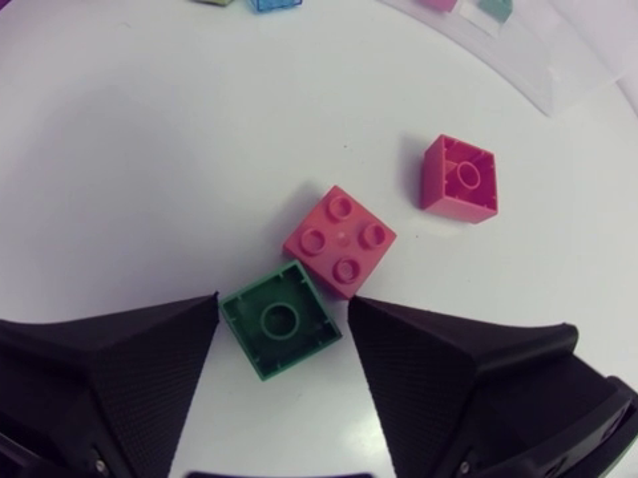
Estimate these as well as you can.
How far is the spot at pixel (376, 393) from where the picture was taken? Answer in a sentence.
From the lens, the spot at pixel (376, 393) is about 0.092 m away.
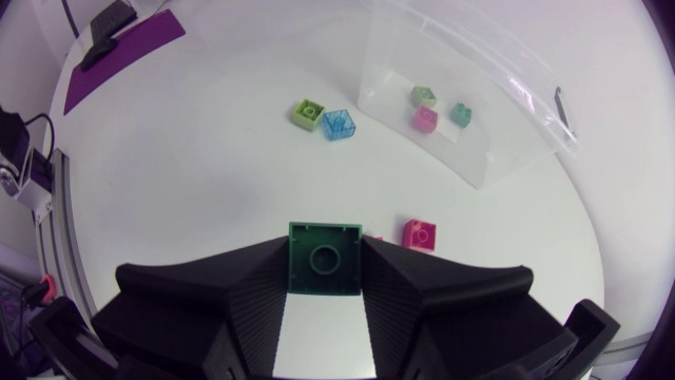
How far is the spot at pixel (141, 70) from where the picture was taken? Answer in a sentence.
From the lens, the spot at pixel (141, 70) is about 0.330 m away.
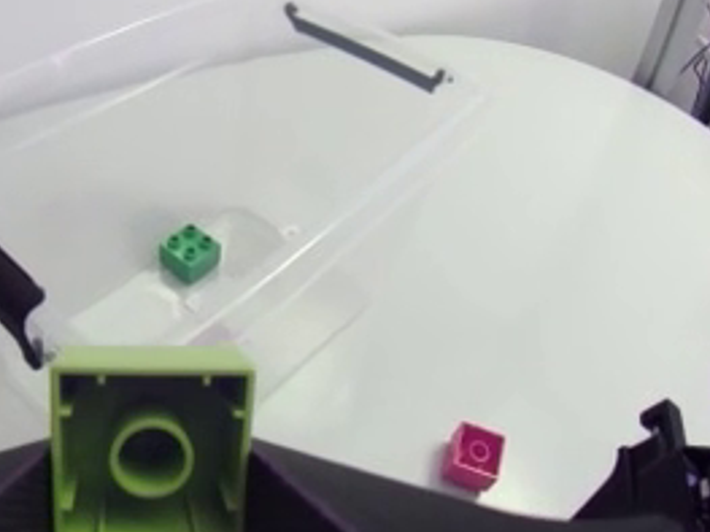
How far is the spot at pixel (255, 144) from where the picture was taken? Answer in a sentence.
From the lens, the spot at pixel (255, 144) is about 0.460 m away.
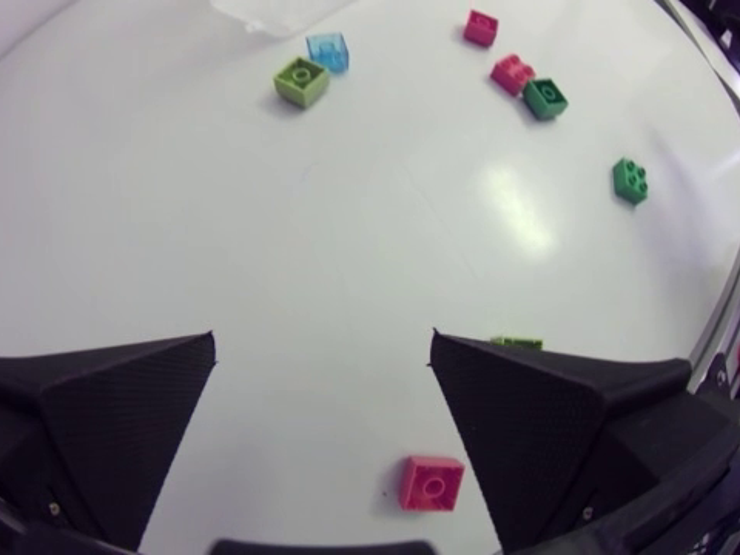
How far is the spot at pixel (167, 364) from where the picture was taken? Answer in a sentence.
From the lens, the spot at pixel (167, 364) is about 0.073 m away.
